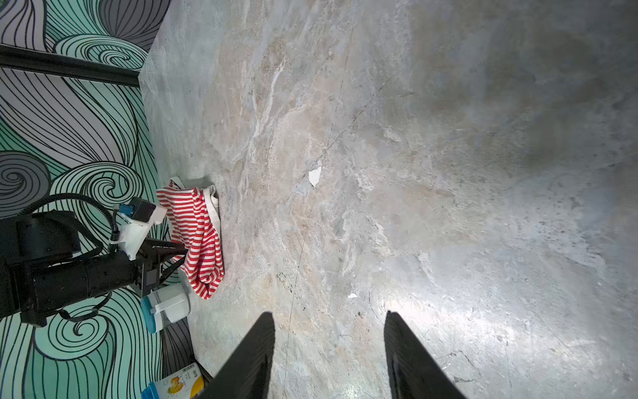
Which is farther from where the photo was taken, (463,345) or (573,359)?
(463,345)

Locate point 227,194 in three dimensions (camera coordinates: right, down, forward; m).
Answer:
(-0.153, -0.003, 0.344)

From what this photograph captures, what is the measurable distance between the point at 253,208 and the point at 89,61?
1.949 feet

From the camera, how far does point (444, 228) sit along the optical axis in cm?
14.9

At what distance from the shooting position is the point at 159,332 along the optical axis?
0.597 meters

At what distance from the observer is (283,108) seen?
0.770 feet

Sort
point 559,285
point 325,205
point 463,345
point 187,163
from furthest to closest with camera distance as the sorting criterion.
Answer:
point 187,163 → point 325,205 → point 463,345 → point 559,285

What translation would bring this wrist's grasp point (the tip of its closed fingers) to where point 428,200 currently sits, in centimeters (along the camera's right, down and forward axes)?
(7.0, -4.8, 5.9)

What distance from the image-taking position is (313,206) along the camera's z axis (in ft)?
0.744

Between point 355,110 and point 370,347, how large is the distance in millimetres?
197

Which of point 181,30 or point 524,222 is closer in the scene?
point 524,222

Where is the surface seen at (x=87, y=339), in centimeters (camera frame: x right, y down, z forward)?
(-54.4, 30.2, 50.6)

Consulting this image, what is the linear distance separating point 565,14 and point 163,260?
21.54 inches

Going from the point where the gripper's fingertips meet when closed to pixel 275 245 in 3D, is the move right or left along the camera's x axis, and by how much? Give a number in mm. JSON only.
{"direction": "left", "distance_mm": 63}

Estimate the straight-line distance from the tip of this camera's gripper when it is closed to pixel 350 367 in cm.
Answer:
17.6

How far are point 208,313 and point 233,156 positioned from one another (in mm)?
361

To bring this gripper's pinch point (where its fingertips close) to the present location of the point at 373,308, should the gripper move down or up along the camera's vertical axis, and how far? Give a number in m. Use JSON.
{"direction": "down", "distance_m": 0.041}

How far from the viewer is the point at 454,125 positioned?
0.137 metres

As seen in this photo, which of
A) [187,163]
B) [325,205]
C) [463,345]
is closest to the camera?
[463,345]

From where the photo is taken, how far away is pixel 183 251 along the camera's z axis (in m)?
0.452

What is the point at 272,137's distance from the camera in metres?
0.252

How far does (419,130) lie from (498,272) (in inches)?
3.72

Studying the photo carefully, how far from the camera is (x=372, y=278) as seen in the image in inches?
7.62

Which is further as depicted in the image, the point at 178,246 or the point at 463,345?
the point at 178,246

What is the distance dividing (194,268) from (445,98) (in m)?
0.470

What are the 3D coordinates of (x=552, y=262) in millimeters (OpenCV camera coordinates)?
(118, 32, 117)

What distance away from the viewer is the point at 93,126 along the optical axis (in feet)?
1.775
